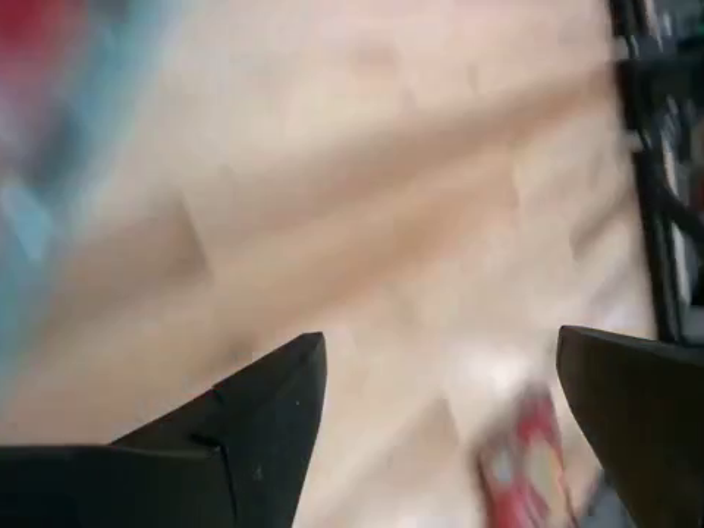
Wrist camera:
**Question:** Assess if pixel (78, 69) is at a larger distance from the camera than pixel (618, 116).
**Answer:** No

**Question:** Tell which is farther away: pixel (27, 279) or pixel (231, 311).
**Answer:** Pixel (231, 311)

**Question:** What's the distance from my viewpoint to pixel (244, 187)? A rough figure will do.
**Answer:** 245 mm

